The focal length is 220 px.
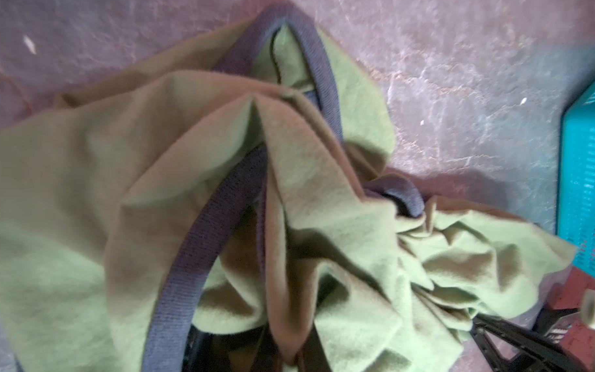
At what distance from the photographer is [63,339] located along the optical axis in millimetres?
96

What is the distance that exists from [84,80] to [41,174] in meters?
0.043

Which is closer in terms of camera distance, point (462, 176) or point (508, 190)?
point (462, 176)

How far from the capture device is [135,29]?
100 mm

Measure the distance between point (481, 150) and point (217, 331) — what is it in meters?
0.301

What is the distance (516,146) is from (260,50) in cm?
33.7

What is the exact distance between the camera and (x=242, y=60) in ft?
0.360

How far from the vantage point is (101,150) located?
0.296 ft

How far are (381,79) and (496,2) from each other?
149 mm

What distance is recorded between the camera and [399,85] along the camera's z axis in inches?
6.98

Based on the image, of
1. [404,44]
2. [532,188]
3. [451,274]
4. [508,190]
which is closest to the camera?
[404,44]

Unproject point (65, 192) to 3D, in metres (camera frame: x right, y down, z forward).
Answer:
(-0.097, 0.002, 0.088)

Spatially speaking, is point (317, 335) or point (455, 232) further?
point (455, 232)

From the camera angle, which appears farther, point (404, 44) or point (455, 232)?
point (455, 232)

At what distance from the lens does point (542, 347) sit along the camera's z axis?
226 millimetres

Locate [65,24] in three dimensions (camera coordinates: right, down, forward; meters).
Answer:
(-0.100, -0.065, 0.089)

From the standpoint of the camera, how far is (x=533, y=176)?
0.322 m

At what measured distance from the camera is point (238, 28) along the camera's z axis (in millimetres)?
111

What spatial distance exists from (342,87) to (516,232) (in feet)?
0.716

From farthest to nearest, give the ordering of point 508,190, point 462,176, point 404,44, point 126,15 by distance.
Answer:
point 508,190 → point 462,176 → point 404,44 → point 126,15

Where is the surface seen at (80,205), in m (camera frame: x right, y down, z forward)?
(-0.093, 0.008, 0.090)

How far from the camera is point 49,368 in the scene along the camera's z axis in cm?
9.5

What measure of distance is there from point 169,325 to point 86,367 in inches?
2.01
